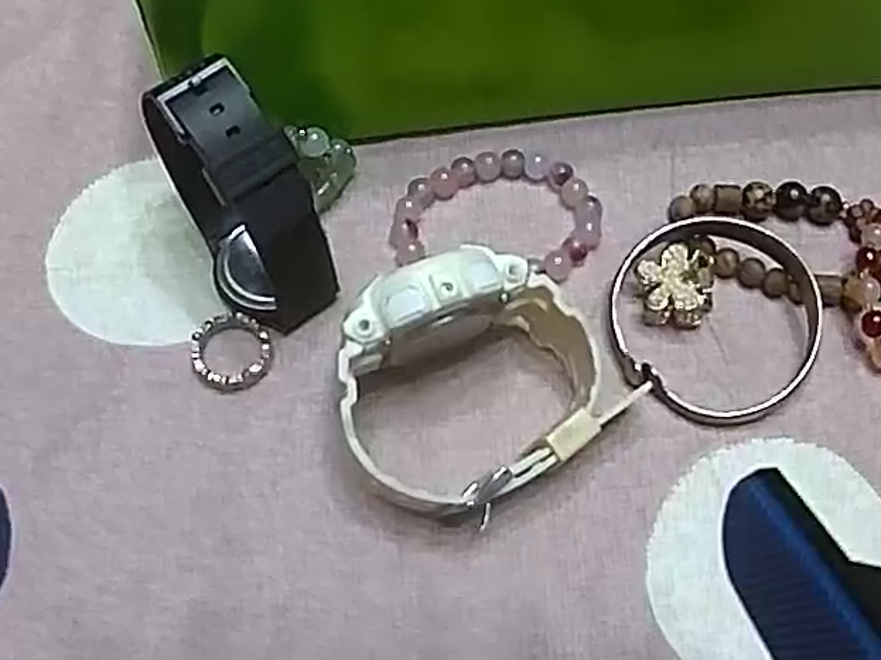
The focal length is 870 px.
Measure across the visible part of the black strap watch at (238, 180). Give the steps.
Physical size ≈ 7.3 cm
Edges: (189, 69), (301, 322)
Size in pixels = √((301 - 189)² + (322 - 69)²) = 277 px
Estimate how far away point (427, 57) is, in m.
0.246
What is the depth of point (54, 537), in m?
0.204
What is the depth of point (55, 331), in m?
0.240
